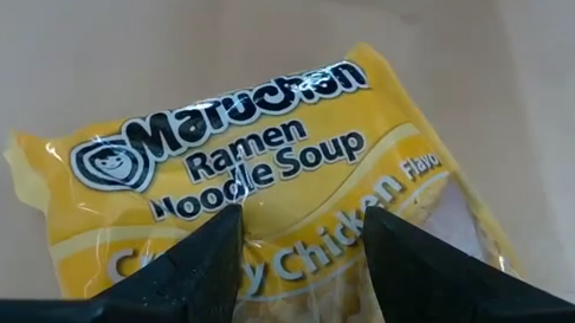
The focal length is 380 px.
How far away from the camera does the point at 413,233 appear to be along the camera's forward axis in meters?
0.087

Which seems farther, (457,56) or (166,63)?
(457,56)

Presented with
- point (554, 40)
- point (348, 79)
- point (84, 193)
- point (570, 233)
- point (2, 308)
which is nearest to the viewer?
point (2, 308)

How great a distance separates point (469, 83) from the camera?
16.5 centimetres

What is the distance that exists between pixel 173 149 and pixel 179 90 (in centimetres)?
3.7

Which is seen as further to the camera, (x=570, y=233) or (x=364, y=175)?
(x=570, y=233)

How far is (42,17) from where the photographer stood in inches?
5.55

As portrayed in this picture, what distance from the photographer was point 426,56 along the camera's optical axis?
166 millimetres

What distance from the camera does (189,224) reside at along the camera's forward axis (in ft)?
0.347

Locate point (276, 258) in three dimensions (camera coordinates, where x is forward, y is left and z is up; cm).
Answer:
(10.6, 0.3, -2.7)

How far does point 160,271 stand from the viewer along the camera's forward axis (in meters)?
0.067

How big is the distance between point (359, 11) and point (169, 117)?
100 millimetres

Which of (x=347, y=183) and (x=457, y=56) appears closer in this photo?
(x=347, y=183)

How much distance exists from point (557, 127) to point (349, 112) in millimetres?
102

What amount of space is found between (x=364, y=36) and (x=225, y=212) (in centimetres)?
10.5

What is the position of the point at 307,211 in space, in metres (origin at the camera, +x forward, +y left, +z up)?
(0.110, -0.005, -0.014)

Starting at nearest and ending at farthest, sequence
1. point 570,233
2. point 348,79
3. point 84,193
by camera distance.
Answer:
point 84,193, point 348,79, point 570,233

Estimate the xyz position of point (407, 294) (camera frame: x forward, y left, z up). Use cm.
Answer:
(8.1, -2.5, -2.7)

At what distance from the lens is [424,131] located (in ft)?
0.431

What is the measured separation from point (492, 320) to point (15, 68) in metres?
0.159

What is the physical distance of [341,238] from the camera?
0.110 m

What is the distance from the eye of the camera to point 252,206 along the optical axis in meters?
0.109

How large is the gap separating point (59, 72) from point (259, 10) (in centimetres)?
8.2
